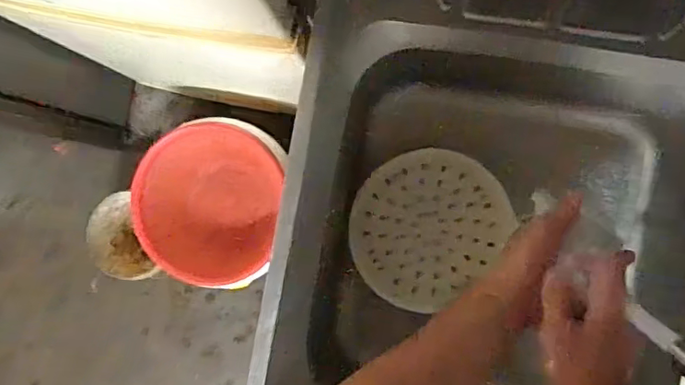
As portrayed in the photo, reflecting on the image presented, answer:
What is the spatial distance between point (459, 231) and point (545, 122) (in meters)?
0.19

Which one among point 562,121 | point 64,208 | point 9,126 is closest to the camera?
point 562,121

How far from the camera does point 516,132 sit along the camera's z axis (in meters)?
0.77

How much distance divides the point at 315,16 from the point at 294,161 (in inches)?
6.88

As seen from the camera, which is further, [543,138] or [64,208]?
[64,208]

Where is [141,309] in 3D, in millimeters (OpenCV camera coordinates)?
(-548, 319, 1499)

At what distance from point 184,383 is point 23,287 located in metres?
0.55

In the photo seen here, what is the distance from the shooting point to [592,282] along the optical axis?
1.484 ft

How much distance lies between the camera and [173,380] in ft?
4.92

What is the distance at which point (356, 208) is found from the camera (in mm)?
755

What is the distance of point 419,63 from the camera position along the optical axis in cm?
74.2

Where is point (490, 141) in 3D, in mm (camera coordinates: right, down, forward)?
(208, -72, 775)

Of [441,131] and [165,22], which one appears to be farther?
[165,22]

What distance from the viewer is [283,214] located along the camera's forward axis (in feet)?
1.99

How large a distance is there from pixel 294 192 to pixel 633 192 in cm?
45.3

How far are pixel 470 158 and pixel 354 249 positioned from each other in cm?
20.8

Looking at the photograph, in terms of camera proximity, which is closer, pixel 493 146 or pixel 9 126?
pixel 493 146

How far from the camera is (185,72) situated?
54.60 inches

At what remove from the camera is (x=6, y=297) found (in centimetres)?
158.9

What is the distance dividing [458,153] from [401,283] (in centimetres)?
20.0

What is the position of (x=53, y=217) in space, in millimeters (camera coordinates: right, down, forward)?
(-829, 73, 1582)

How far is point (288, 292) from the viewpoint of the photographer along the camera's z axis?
2.010ft

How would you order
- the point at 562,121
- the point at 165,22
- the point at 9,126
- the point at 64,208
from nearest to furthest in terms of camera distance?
the point at 562,121
the point at 165,22
the point at 9,126
the point at 64,208
